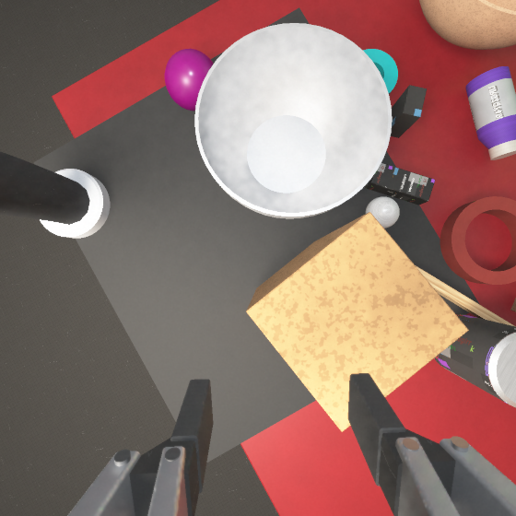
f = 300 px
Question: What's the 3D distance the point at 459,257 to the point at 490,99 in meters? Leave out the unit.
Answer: 0.193

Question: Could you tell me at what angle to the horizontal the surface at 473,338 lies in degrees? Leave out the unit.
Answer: 90

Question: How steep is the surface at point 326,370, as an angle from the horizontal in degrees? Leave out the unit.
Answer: 0

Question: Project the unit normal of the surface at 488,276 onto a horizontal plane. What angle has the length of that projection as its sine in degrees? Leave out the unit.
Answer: 0

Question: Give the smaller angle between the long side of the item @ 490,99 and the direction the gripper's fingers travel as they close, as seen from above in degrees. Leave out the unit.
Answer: 80

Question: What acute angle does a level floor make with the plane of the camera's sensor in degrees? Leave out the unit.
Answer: 2

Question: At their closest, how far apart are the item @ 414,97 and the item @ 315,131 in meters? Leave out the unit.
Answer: 0.038

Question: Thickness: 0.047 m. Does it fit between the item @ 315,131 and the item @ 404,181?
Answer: nope

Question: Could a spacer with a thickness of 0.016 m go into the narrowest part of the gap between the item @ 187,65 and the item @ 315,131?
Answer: yep

